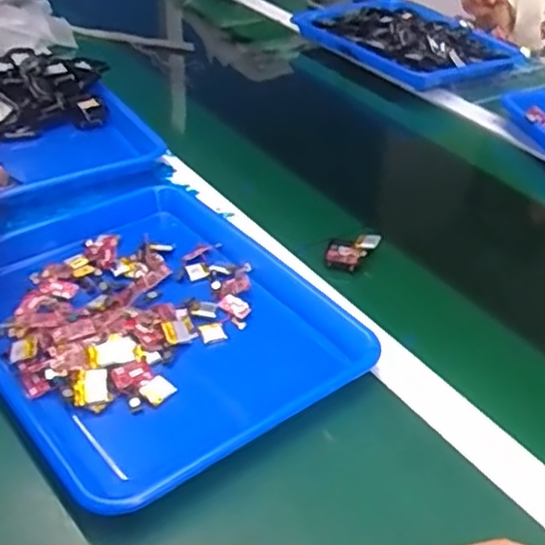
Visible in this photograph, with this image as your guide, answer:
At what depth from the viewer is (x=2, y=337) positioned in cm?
57.4

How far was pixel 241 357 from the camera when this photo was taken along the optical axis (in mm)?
560

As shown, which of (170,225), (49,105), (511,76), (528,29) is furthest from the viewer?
(528,29)

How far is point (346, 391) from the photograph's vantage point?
53.6 cm

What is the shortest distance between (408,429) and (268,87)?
3.589 ft

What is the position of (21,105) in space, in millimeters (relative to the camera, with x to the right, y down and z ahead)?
(-282, -189, 852)

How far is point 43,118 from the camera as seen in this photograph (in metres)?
0.85

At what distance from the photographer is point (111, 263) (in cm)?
64.0

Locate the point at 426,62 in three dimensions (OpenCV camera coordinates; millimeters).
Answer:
(223, -303, 1013)

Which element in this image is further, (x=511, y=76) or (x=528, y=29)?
(x=528, y=29)

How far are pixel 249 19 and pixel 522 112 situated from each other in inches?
25.39

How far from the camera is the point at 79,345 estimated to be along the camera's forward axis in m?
0.54

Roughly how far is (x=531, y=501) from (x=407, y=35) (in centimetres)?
79.3

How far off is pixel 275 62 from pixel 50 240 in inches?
34.53

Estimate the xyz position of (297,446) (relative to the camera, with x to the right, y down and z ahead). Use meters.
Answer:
(0.018, 0.125, 0.499)

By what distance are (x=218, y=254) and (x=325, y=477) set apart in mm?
255

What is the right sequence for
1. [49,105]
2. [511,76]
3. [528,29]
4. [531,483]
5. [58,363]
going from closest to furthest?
[531,483] → [58,363] → [49,105] → [511,76] → [528,29]

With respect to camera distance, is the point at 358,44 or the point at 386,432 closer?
the point at 386,432

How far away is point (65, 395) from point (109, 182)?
0.30m

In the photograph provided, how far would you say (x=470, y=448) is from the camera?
498 millimetres

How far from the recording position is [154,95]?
3.891ft

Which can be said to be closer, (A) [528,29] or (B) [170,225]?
(B) [170,225]

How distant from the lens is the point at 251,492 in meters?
0.47
